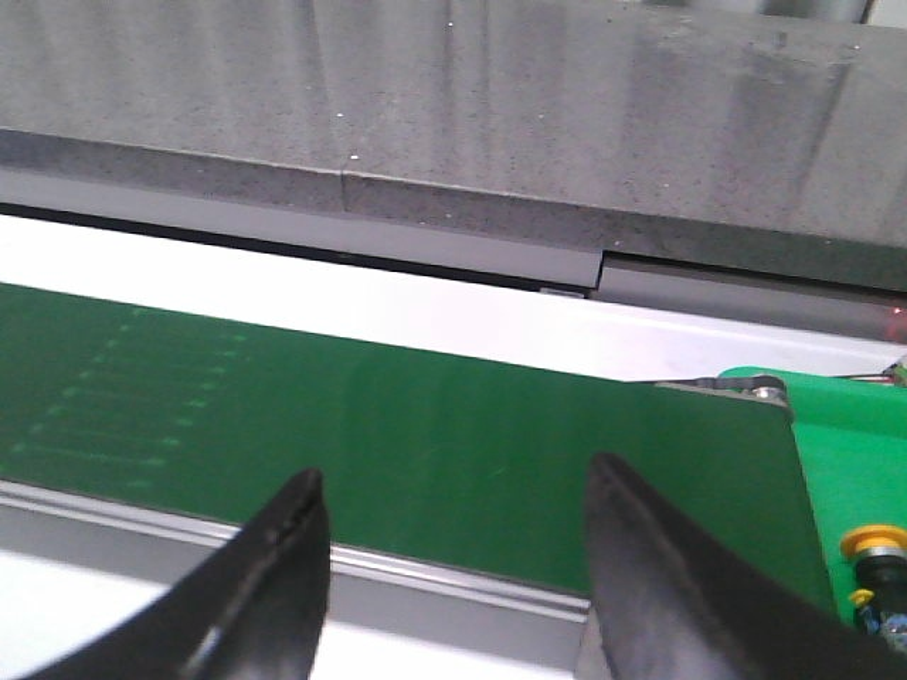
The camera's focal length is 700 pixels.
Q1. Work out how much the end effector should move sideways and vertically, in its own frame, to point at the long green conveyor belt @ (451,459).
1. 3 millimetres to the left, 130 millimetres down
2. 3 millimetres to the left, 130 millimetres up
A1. 1.

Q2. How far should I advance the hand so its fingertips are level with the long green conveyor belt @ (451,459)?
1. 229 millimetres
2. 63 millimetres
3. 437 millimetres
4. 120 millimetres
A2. 1.

